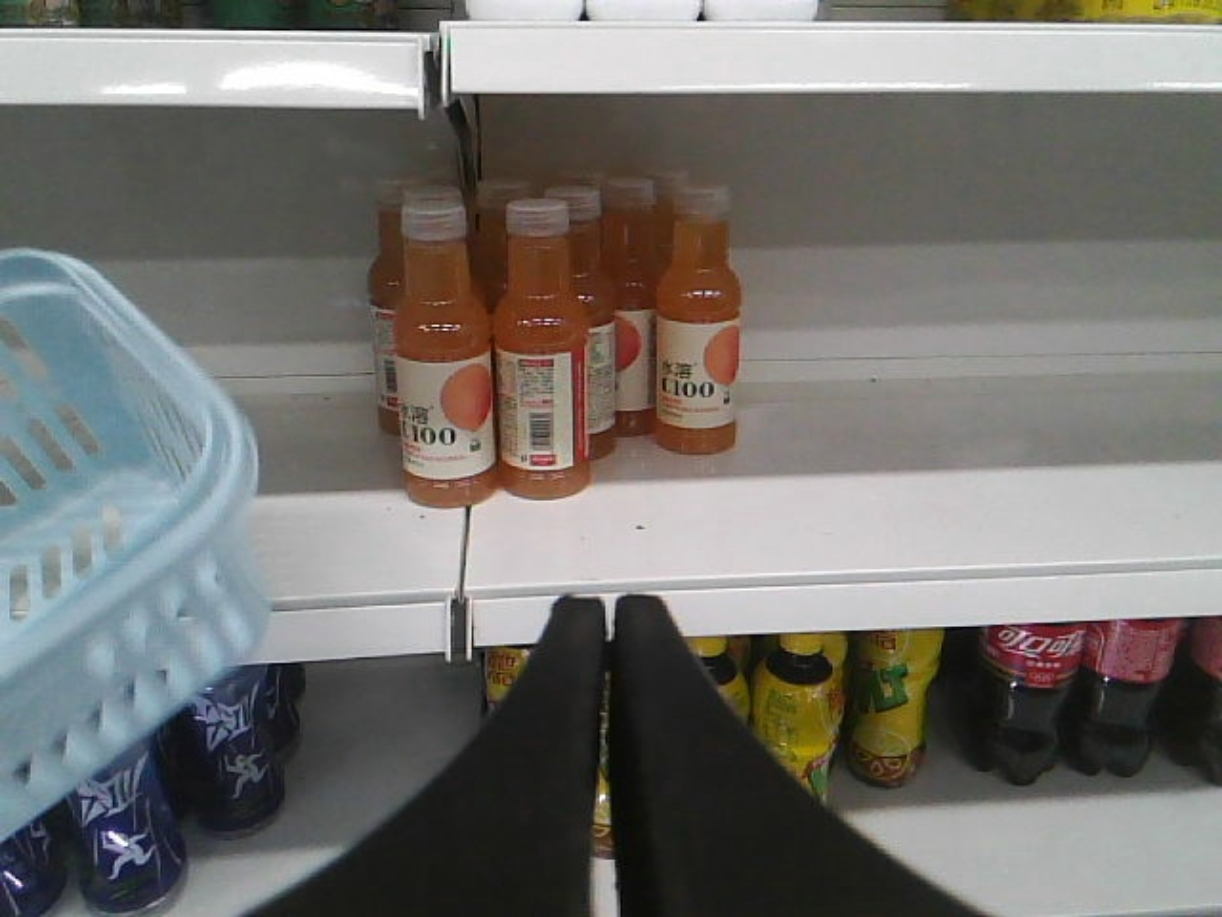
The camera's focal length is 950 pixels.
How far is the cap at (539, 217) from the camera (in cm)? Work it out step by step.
Actual size ≈ 3.8 cm
Endpoints: (506, 217), (568, 217)
Size in the image = 568 - 506 = 62 px
Depth = focal length · actual size / size in the image = 950 · 3.8 / 62 = 58.2 cm
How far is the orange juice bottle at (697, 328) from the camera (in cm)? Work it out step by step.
Actual size ≈ 19.7 cm
Endpoints: (696, 453), (700, 186)
Size in the image = √((700 - 696)² + (453 - 186)²) = 267 px
Depth = focal length · actual size / size in the image = 950 · 19.7 / 267 = 70.1 cm
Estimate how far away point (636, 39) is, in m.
0.43
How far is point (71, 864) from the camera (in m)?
0.71
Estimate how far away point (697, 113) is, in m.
0.79
